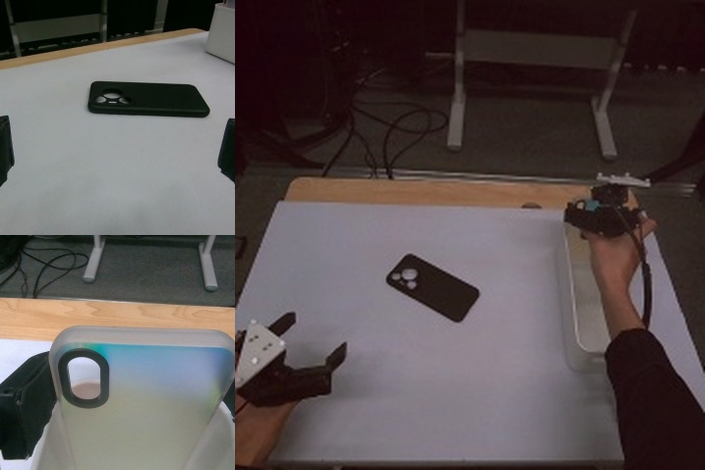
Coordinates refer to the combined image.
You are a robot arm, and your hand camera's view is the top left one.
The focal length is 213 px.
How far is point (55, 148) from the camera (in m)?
0.237
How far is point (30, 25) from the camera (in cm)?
162.5
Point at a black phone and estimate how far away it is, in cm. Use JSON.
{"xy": [148, 99], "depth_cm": 29.8}
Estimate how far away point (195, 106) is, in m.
0.287
